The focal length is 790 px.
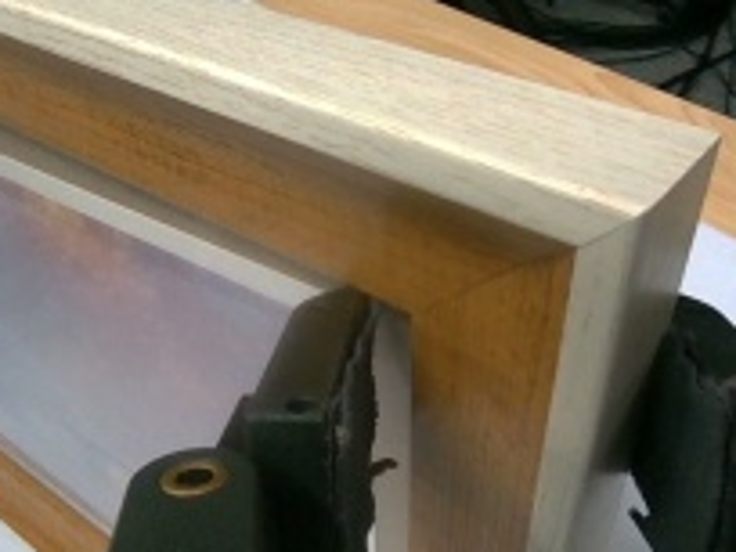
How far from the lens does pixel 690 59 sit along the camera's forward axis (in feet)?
4.983

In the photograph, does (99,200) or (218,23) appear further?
(99,200)

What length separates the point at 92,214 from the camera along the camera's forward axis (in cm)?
14.3

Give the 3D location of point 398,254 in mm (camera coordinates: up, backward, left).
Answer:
(2, -83, -3)

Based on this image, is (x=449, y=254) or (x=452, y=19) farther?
(x=452, y=19)

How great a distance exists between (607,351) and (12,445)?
245mm

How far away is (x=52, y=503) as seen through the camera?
0.859 feet

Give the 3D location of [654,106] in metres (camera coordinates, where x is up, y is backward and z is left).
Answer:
(0.093, -0.424, -0.158)

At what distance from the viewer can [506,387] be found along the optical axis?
0.080 m

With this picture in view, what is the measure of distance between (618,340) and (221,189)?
51mm

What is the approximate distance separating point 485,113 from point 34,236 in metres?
0.124

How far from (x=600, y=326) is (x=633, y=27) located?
5.356 feet

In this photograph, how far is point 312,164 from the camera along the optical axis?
8.4 centimetres

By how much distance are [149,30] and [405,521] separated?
0.228 feet

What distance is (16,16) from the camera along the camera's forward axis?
107 mm

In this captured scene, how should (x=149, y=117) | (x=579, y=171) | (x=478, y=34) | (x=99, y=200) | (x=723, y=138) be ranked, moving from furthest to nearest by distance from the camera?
(x=478, y=34)
(x=723, y=138)
(x=99, y=200)
(x=149, y=117)
(x=579, y=171)

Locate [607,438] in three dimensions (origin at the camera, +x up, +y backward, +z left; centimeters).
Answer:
(-1.7, -8.2, -2.6)

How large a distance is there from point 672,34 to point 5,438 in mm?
1576

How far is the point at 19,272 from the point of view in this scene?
18.8 centimetres

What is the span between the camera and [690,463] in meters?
0.077

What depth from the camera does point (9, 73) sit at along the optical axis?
12.3 cm

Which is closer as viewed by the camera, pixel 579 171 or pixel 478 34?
pixel 579 171

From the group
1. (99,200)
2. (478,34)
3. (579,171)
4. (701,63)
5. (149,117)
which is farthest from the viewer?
(701,63)
